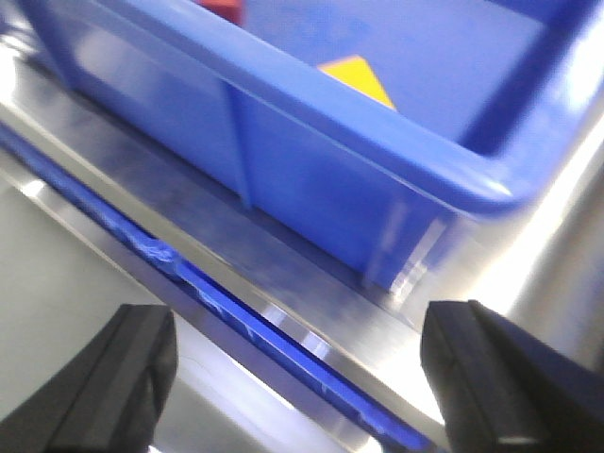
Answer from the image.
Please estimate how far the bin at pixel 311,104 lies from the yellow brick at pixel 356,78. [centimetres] 19.6 cm
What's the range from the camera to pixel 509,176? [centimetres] 17.2 cm
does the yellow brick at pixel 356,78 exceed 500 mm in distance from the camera no
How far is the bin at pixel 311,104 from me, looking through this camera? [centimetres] 17.7 cm
